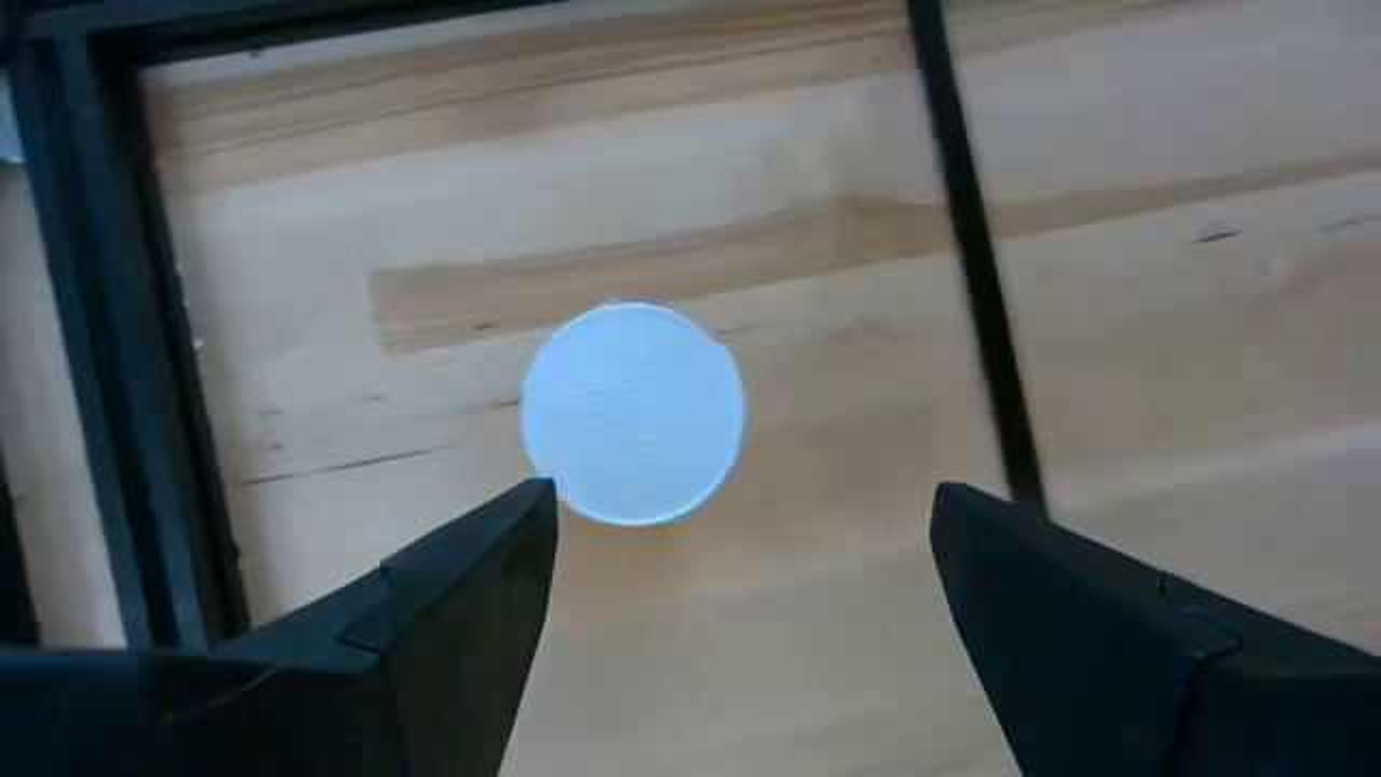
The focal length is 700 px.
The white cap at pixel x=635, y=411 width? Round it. 5 centimetres
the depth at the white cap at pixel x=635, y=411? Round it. 15 centimetres
